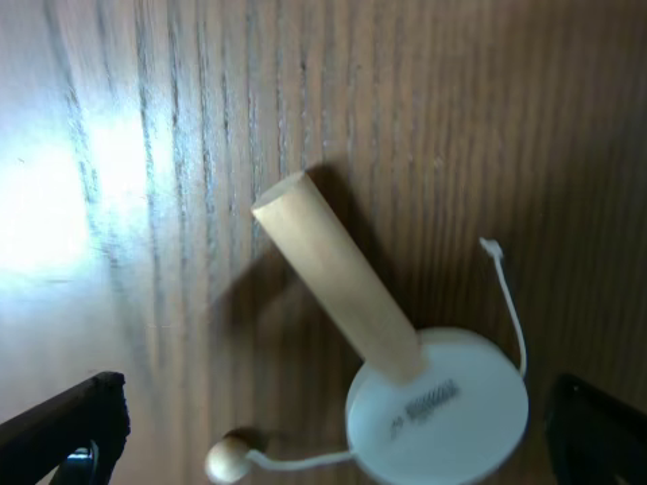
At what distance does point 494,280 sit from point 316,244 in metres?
0.053

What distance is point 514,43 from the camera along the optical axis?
10.2 centimetres

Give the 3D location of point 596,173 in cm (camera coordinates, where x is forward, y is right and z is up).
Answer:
(11.0, 7.0, 1.8)

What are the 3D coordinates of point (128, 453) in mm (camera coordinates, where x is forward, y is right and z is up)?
(134, -60, -65)

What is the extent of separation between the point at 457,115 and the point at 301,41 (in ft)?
0.136

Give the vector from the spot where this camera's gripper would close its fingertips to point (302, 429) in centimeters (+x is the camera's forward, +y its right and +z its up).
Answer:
(3.6, -0.7, -2.2)

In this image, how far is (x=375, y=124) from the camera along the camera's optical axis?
0.107 m

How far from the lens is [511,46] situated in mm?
102

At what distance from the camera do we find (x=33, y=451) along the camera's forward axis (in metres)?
0.069

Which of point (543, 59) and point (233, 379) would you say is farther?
point (233, 379)

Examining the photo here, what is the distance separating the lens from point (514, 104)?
0.106 m

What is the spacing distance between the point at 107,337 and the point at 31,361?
0.95 inches

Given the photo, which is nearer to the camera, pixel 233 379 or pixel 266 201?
pixel 266 201

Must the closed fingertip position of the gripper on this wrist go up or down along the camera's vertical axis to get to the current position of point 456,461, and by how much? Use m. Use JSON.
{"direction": "down", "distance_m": 0.029}

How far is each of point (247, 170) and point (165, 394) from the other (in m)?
0.070

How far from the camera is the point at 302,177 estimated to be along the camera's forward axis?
0.099 m

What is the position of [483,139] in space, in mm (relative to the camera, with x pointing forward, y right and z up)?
(108, 40, 26)

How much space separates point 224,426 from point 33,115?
0.099 metres

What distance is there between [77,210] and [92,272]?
0.056 ft

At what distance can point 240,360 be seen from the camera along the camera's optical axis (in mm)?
125

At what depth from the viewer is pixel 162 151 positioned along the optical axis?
10.9 cm

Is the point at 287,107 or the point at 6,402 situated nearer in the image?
the point at 287,107

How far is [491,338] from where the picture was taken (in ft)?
0.404

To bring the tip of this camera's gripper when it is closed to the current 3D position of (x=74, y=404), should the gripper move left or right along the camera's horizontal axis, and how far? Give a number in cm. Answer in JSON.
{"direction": "left", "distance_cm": 4.6}

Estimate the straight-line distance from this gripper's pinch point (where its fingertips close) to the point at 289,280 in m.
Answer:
0.035
